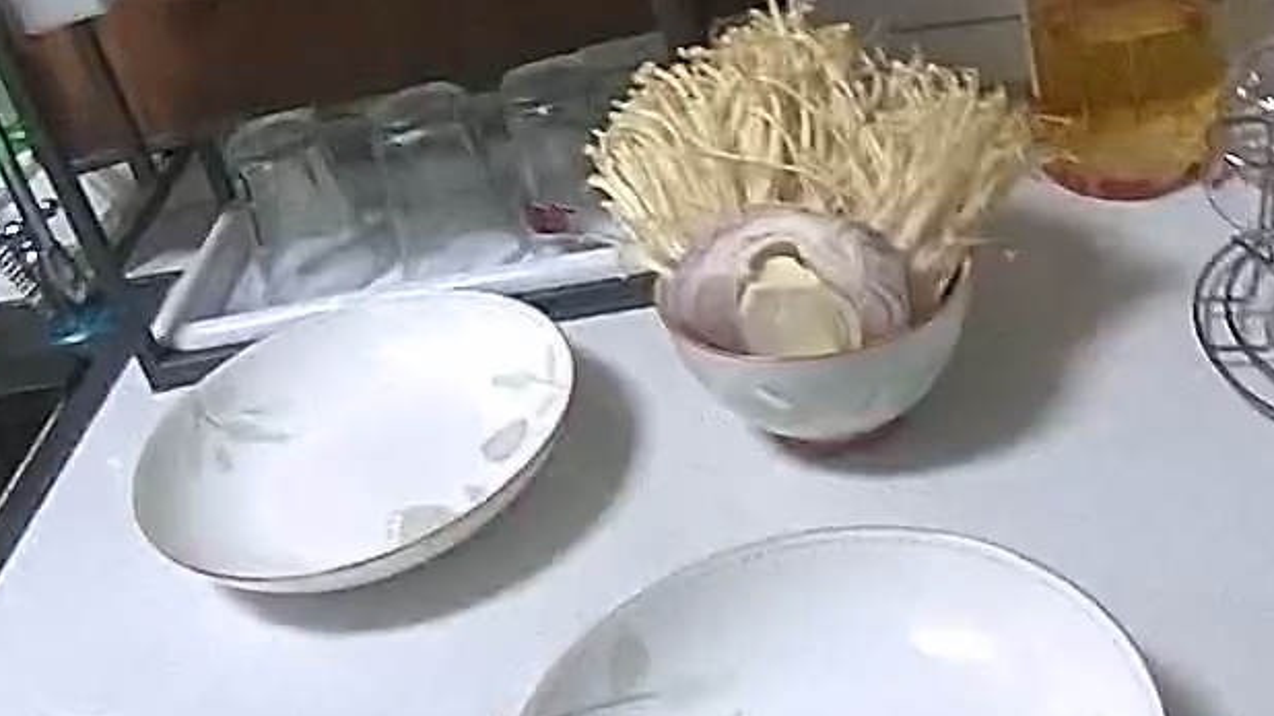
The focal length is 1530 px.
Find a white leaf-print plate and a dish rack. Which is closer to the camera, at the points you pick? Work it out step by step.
White leaf-print plate: pixel (376, 434), depth ≈ 65.4 cm
Dish rack: pixel (192, 331), depth ≈ 73.5 cm
Comparison: 65.4 < 73.5
Closer to the camera: white leaf-print plate
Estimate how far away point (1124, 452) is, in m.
0.511
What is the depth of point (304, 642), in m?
0.569
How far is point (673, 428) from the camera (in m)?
0.602
